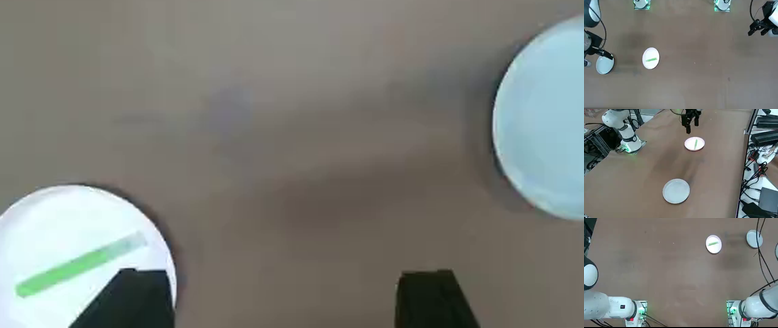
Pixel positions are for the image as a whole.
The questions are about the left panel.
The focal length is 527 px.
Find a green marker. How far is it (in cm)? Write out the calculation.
Pixel: (81, 266)
Opposite edges: (15, 293), (142, 239)
Apparent span = sqrt((142 - 15)**2 + (293 - 239)**2) = 138 px
Real span ~ 13.6 cm
Distance from the camera = focal length * real span / apparent span = 527 * 13.6 / 138 = 51.9 cm
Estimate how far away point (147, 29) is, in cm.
47.9
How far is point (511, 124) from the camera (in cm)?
47.7
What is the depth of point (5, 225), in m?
0.490
